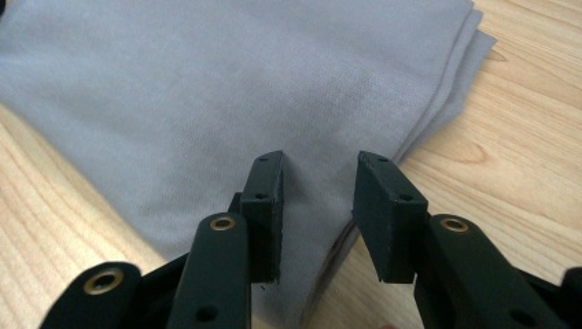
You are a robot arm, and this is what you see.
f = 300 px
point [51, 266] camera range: 10.8 cm
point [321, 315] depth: 9.6 cm
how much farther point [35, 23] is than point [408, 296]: 6.2 cm
